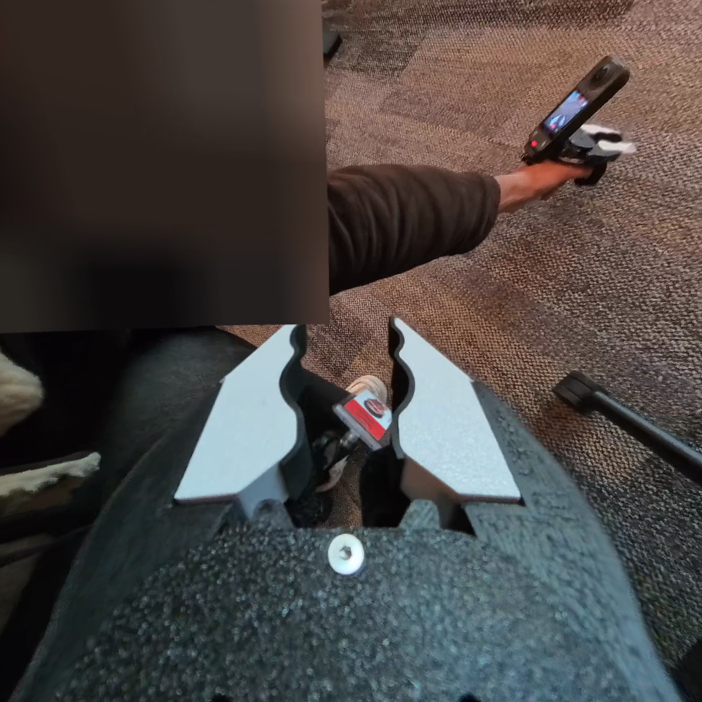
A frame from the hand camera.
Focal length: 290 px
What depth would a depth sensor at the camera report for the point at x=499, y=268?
595 millimetres.
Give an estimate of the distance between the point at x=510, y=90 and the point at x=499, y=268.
428 millimetres.
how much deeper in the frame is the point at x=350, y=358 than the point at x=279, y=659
712 millimetres.
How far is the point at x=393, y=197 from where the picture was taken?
291 millimetres.
